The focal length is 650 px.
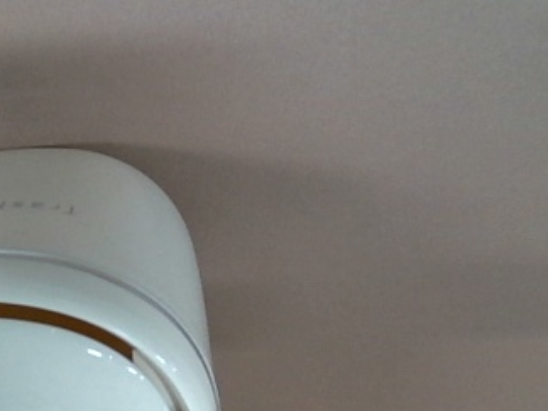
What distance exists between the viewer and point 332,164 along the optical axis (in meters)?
0.276

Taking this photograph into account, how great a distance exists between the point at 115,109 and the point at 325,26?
0.279ft

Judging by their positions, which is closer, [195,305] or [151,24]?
[195,305]

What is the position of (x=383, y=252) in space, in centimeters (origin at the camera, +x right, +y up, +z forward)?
(4.6, -2.1, 29.3)

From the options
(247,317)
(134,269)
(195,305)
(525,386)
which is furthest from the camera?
(525,386)

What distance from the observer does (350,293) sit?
0.978ft

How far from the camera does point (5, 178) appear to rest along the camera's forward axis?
0.214 metres

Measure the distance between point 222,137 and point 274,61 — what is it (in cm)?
3.5

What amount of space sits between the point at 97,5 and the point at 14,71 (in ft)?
0.133

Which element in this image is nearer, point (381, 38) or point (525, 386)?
point (381, 38)

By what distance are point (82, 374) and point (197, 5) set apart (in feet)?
0.508

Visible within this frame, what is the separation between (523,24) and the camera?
0.875 feet

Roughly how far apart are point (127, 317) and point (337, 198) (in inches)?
5.92

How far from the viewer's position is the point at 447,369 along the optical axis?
0.319m

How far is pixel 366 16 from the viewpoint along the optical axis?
0.845 ft

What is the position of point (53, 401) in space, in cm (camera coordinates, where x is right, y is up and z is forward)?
(-5.1, -4.5, 14.2)

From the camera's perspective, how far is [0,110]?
0.250m

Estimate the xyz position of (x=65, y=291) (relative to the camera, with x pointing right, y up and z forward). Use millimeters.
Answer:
(-47, -19, 142)

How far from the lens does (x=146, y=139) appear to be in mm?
262

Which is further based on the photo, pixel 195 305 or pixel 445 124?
pixel 445 124

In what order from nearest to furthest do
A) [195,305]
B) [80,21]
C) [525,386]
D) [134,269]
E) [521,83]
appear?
[134,269] < [195,305] < [80,21] < [521,83] < [525,386]

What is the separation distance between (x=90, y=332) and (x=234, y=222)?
14.3cm

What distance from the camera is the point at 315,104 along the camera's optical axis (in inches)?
10.49
